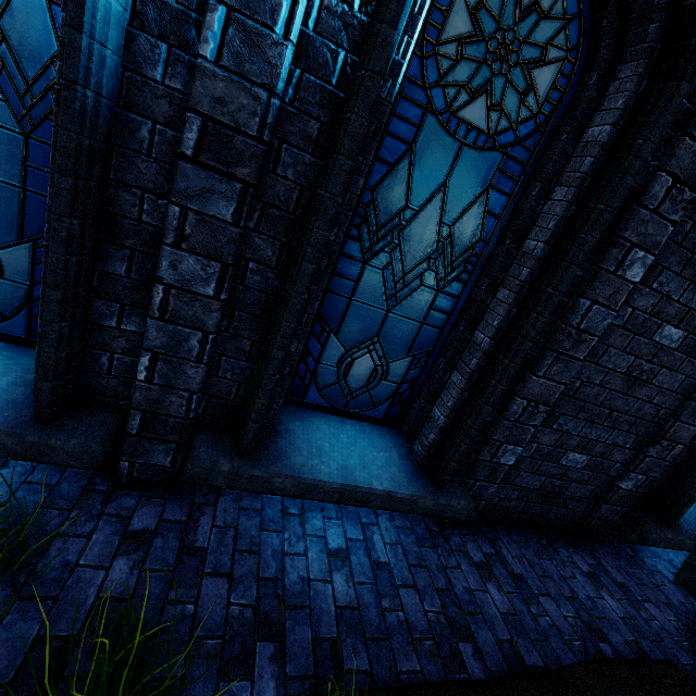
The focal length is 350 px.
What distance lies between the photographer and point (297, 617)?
2.33 meters

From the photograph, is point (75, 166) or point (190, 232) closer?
point (75, 166)

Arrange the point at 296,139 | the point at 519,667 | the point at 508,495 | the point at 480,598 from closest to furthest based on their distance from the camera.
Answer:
the point at 296,139 < the point at 519,667 < the point at 480,598 < the point at 508,495

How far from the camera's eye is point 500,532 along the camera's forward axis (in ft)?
12.7

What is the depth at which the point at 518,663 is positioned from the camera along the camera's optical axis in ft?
8.57

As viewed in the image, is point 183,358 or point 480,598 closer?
point 183,358

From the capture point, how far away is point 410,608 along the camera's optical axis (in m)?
2.68

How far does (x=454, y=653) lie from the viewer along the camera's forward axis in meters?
2.51

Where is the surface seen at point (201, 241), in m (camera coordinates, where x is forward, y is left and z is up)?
(2.11, 0.89, 0.64)

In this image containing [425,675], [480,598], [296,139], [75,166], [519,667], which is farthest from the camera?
[480,598]

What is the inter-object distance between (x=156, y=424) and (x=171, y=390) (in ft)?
1.05

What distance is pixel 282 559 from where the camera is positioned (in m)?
2.65

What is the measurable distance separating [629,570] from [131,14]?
6594 millimetres

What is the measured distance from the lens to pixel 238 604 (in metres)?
2.27

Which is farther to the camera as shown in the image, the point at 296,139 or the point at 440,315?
the point at 440,315

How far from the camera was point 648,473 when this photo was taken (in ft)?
12.9

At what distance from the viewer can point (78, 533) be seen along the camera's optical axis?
2.29 m

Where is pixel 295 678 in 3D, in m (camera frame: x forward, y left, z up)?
(2.04, 0.31, -1.93)

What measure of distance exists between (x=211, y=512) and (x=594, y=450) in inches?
151

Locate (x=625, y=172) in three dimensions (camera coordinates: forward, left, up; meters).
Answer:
(2.21, -1.77, 1.12)

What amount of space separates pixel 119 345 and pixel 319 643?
235 centimetres

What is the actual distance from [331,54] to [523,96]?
4.96 ft

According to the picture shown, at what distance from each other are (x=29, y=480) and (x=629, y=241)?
473cm
